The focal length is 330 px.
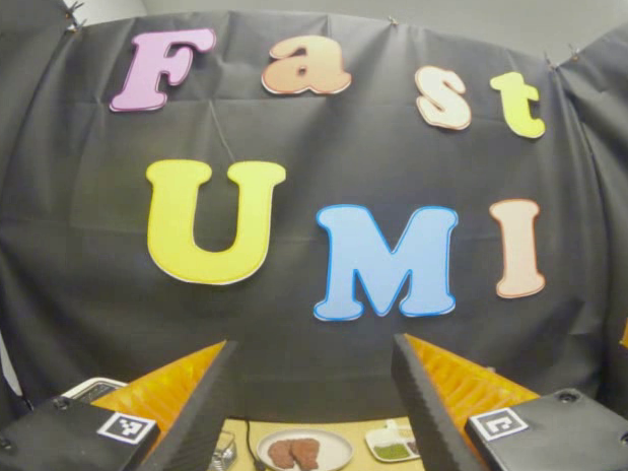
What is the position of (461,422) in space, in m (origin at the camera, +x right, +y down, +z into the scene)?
(0.043, 0.064, 0.074)

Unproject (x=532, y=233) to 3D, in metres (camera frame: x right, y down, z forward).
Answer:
(0.679, 0.014, 0.851)

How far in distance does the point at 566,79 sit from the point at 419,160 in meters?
1.14

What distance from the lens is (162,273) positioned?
71.8 centimetres

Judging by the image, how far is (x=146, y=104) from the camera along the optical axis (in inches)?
31.78

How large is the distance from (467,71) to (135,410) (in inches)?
52.74

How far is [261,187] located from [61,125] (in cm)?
70.0

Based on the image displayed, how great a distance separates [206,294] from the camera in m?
0.73

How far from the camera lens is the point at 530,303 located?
2.618 ft

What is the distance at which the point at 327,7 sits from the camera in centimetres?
177.6

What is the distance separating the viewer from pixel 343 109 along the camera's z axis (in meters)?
0.87

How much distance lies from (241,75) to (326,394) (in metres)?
1.05

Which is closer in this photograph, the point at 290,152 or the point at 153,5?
the point at 290,152

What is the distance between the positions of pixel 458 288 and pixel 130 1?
8.774 feet

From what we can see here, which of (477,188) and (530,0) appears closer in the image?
(477,188)

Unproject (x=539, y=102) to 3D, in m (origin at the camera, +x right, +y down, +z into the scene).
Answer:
(0.957, -0.600, 1.012)

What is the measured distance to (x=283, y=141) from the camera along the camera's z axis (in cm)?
83.3

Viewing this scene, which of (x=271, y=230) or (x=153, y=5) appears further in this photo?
(x=153, y=5)

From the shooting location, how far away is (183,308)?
714mm

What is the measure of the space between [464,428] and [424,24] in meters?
2.64

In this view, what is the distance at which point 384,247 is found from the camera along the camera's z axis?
798 mm
